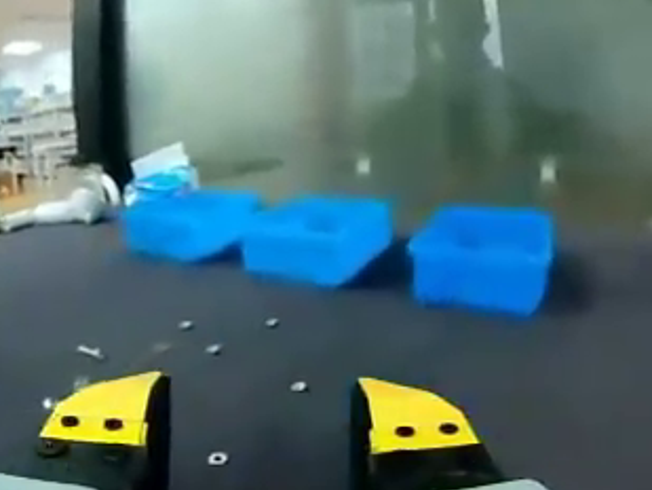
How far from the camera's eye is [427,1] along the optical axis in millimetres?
573

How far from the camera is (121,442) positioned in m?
0.07

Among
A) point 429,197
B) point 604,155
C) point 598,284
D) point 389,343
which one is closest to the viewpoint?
point 389,343

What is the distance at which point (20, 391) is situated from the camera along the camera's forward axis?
0.23 m

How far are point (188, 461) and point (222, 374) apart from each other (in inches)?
3.27

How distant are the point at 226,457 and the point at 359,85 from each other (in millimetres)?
587

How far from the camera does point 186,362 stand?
0.29 meters

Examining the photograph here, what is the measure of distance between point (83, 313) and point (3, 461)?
0.650 ft

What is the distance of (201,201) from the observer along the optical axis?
63.3 cm

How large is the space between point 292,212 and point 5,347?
0.35 metres

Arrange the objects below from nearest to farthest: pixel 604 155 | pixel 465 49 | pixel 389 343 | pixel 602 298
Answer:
pixel 389 343 → pixel 602 298 → pixel 604 155 → pixel 465 49

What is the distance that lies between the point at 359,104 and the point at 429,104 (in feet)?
0.37

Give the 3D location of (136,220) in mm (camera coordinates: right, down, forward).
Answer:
(-226, -25, 501)

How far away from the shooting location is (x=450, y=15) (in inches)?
22.31

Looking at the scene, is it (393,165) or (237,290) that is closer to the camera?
(237,290)

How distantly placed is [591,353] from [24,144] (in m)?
1.86

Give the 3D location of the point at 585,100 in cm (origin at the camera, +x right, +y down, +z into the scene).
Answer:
(36.4, -17.8, 51.8)

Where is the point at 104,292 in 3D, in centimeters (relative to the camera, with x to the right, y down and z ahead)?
(-21.3, 5.3, 39.8)

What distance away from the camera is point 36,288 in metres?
0.39

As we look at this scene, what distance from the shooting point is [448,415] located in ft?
0.30

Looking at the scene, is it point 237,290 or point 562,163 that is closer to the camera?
point 237,290

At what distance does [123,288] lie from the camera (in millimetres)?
411

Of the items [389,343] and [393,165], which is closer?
[389,343]
